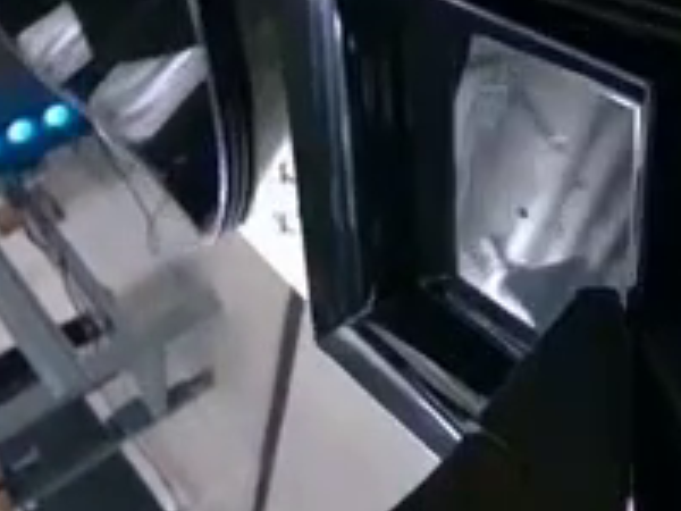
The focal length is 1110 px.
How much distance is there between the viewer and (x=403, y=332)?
16.0 centimetres

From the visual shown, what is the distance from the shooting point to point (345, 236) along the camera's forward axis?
0.534 ft

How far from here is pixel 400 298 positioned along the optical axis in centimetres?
16.6

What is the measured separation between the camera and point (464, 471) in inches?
2.73

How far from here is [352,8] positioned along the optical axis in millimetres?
150

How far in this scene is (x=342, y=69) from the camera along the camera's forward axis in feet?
0.502

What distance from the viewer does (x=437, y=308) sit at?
0.162 meters

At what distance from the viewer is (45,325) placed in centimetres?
375.3

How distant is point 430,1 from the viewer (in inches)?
5.39
